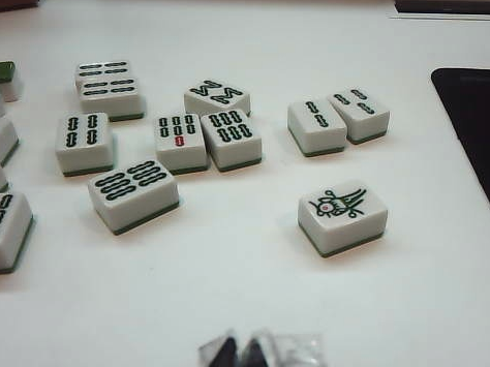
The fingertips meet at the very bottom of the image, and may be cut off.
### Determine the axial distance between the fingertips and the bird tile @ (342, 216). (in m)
0.152 meters

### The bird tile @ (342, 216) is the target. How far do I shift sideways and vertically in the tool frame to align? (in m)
0.039 meters right, 0.071 meters down

